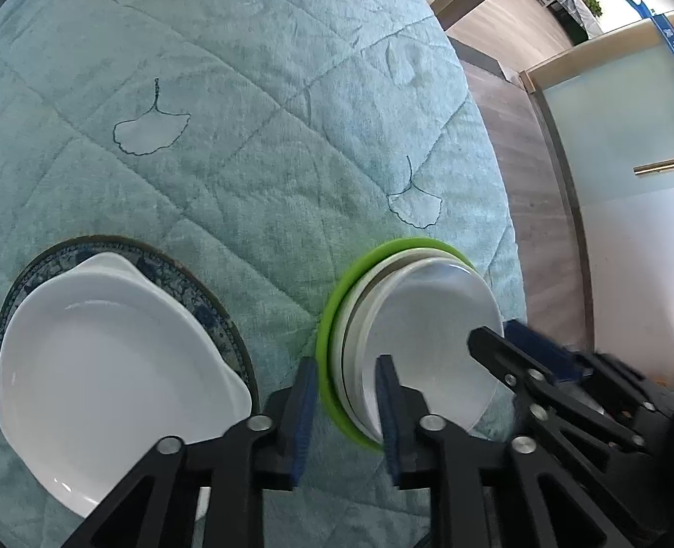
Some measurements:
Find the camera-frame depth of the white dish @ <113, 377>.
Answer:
around 12.4cm
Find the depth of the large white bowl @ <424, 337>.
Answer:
around 17.0cm
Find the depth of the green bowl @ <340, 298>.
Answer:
around 13.8cm
